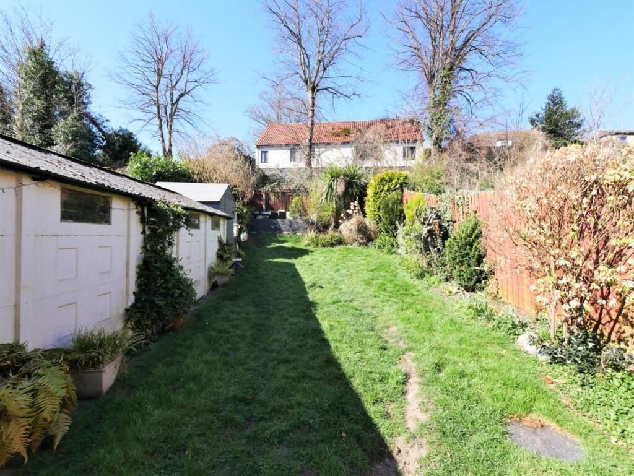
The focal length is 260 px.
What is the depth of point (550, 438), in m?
1.780
